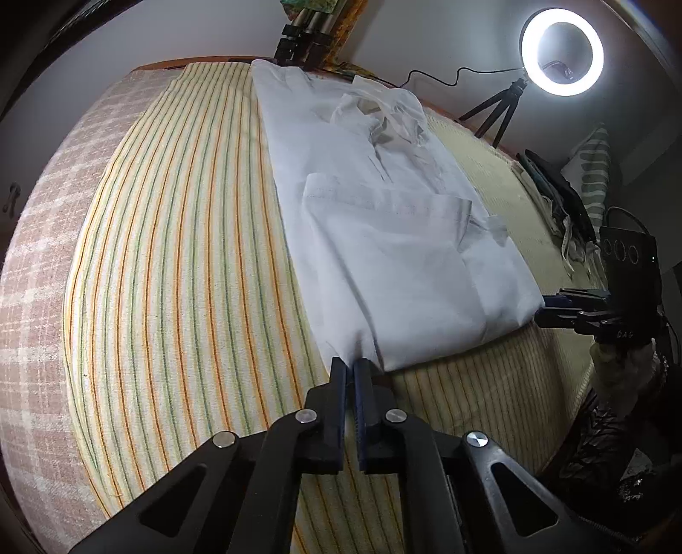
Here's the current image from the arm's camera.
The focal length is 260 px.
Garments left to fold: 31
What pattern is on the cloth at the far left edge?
It has a pale pinkish and white checked pattern.
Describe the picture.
A wrist camera looks past dark gripper jaws at a partly folded white garment on a cloth-covered surface, with another gripper at the right and a glowing ring light behind.
What's the z-distance of the point at <203, 228> from the camera?
13.3 cm.
Say the depth of the point at <376, 335>.
12.6 cm.
Which is farther from the spot the photo was taken from, the striped cloth at <179, 264> or the point at <179, 128>?
The point at <179, 128>.
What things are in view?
A white garment, a striped cloth, a lit ring light on a tripod, robot grippers and a pile of fabric are in view.
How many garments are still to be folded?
There are 31 garments left to fold.
Which is nearer to us in this shot, the white shirt at <383, 222> or the point at <218, 361>?
The point at <218, 361>.
